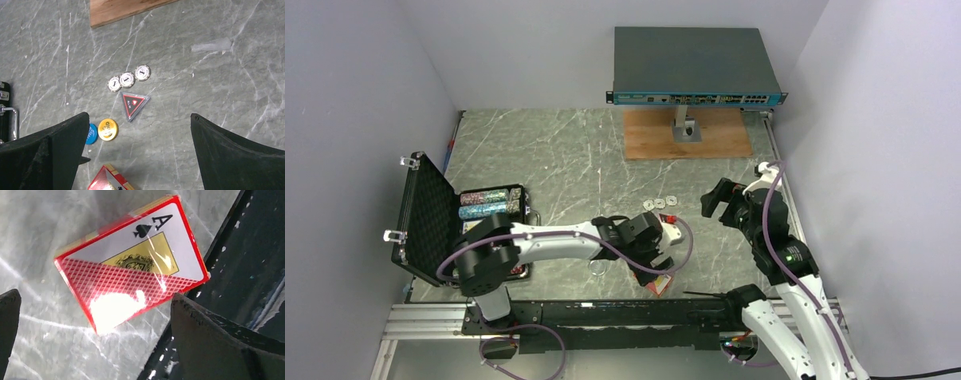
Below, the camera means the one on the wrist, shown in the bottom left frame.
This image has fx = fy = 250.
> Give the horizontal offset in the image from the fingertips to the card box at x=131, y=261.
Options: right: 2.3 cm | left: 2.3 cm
right: 2.3 cm
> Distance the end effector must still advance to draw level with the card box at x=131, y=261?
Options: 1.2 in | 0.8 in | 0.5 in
1.2 in
